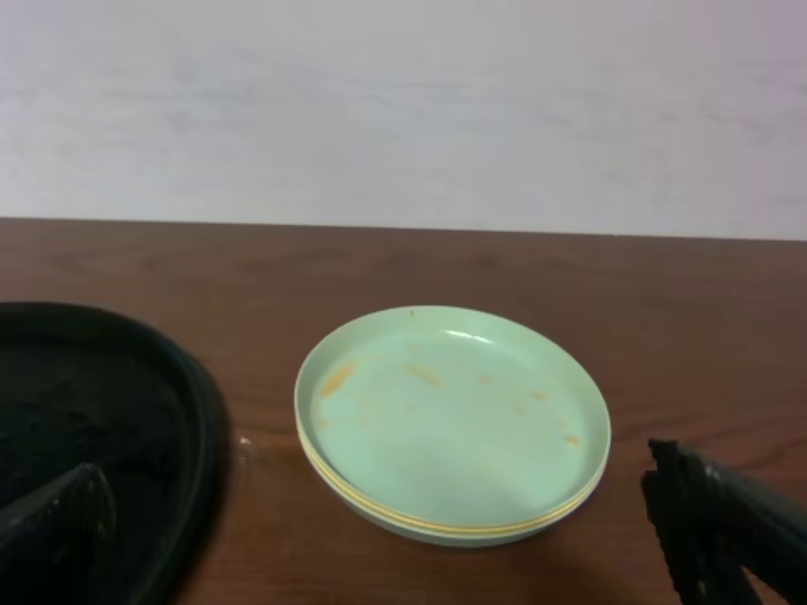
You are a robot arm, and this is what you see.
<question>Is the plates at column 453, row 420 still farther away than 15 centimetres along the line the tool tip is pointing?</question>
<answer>yes</answer>
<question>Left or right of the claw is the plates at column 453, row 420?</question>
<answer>right</answer>
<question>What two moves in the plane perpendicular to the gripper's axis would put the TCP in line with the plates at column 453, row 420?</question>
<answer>right by 5.3 centimetres / down by 13.7 centimetres</answer>
